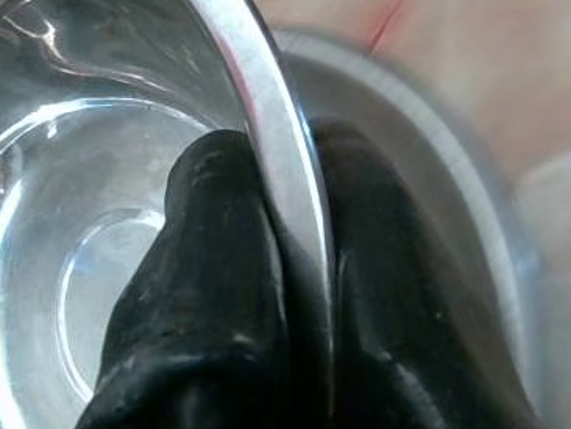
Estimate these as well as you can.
If I'm looking through this camera, how far away is the spot at (292, 220)?
=> approximately 6.3 centimetres
Which has more distance from the camera: the spot at (42, 206) or the spot at (241, 166)?
=> the spot at (42, 206)
What's the front-to-back distance from the spot at (359, 203) to the spot at (431, 46), relative to the camera?
=> approximately 13.5 centimetres
At what distance from the camera does the spot at (80, 95) appear?
=> approximately 13.6 centimetres
the depth at the spot at (21, 308)?
=> approximately 14.6 centimetres
